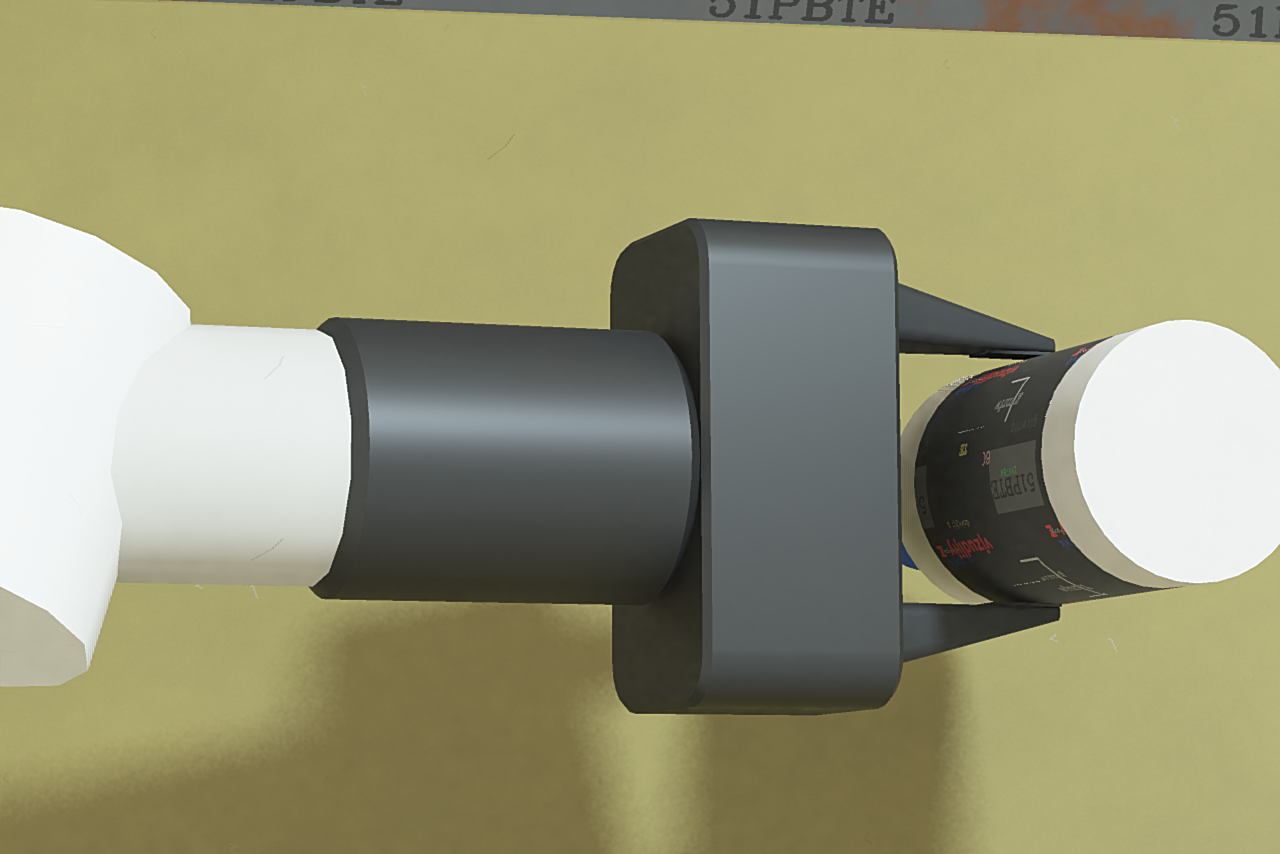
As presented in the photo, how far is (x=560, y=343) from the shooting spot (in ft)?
2.747

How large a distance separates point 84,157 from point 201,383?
0.951ft

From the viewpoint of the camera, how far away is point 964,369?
1.019 meters

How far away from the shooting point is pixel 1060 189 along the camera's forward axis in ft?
3.406

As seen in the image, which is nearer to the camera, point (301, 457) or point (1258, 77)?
point (301, 457)

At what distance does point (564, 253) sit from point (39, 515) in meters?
0.295

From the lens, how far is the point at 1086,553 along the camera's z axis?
83.6 cm

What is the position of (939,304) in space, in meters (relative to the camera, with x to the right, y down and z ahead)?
(0.065, -0.026, 0.877)

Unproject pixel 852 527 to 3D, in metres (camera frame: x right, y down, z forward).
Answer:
(0.044, 0.021, 0.844)

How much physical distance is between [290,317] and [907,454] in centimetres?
21.4

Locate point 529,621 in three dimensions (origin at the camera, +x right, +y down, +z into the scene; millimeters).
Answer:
(-27, 48, 1004)

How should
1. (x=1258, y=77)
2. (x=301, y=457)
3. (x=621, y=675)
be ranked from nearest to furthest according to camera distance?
(x=301, y=457) < (x=621, y=675) < (x=1258, y=77)

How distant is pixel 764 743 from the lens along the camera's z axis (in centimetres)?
98.2

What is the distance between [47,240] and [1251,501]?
0.251 metres

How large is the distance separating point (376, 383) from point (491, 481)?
31mm

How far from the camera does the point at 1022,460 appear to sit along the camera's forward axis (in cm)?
84.5

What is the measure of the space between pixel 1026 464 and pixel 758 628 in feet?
0.216

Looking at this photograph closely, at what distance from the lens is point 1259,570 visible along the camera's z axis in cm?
98.6

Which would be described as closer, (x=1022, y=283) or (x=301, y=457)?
(x=301, y=457)

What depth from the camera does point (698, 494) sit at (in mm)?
836

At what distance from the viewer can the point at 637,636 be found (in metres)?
0.866

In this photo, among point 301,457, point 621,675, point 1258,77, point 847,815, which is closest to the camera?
point 301,457

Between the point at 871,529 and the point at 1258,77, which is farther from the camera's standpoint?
the point at 1258,77
